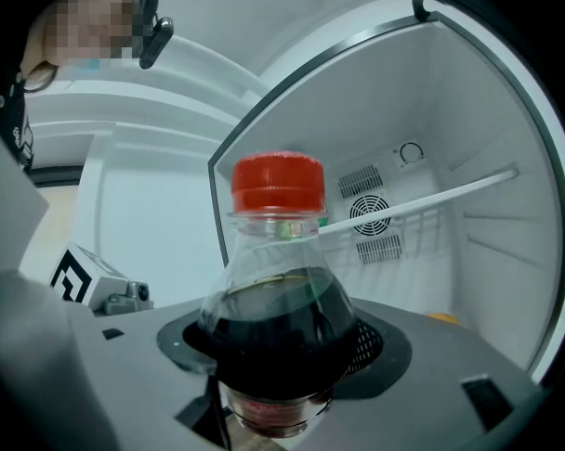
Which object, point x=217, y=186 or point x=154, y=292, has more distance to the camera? Point x=154, y=292
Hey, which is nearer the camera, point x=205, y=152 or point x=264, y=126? Point x=264, y=126
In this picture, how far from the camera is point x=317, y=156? Approximately 25.7 cm
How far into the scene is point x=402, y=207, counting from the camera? Approximately 10.0 cm
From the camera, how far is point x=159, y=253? Approximately 54.8 cm
